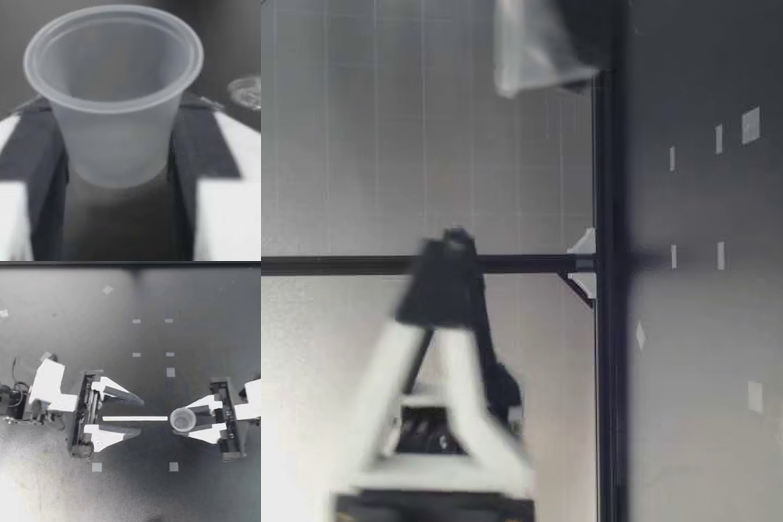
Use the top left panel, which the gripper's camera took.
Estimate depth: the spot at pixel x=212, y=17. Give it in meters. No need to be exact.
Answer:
0.41 m.
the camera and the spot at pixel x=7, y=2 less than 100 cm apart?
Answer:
Yes.
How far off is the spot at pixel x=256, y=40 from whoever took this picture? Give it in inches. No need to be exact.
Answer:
15 in.
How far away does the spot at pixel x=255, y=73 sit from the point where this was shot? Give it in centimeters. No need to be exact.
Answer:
36 cm.
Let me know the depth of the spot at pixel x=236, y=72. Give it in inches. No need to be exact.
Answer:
14 in.
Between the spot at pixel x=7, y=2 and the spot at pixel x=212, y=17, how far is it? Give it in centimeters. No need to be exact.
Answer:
17 cm.
